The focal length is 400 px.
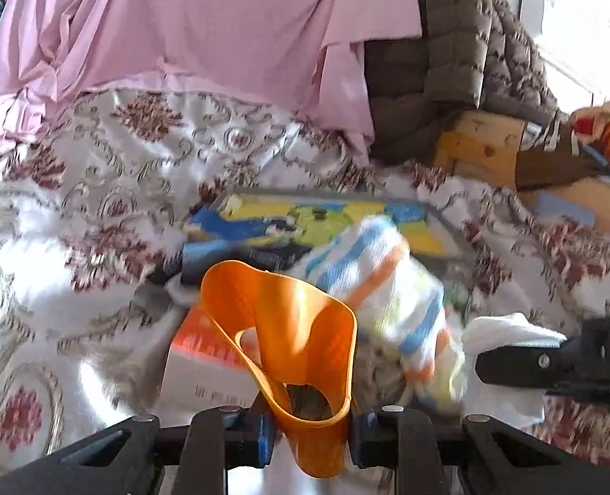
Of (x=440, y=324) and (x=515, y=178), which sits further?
(x=515, y=178)

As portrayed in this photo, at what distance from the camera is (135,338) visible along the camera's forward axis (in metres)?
0.28

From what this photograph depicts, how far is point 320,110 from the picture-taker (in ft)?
3.06

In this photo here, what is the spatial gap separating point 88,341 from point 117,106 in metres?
0.65

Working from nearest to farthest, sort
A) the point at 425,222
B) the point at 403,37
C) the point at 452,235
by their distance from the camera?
the point at 452,235 < the point at 425,222 < the point at 403,37

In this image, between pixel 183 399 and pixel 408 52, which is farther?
pixel 408 52

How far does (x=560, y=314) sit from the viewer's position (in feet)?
1.36

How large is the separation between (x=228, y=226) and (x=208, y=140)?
0.25 meters

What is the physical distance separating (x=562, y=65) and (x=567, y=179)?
1.50 meters

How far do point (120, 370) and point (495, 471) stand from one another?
0.766 ft

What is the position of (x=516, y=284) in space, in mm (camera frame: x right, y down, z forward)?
(254, 38, 427)

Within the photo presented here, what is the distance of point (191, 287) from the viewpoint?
0.30 m

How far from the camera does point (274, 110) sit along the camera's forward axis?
0.86m

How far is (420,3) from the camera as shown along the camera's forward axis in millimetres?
843

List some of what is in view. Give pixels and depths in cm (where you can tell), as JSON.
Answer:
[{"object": "folded orange rubbery sheet", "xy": [291, 340], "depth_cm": 14.0}, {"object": "white cloth", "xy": [502, 335]}, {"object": "brown quilt", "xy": [456, 38], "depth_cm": 77.6}, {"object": "colourful box", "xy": [307, 224], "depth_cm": 62.2}, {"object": "pink cloth", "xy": [201, 11], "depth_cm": 98.2}]

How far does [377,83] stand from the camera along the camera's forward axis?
93.6cm

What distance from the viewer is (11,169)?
20.36 inches

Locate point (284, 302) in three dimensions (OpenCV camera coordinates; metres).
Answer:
(-0.008, 0.020, 0.144)
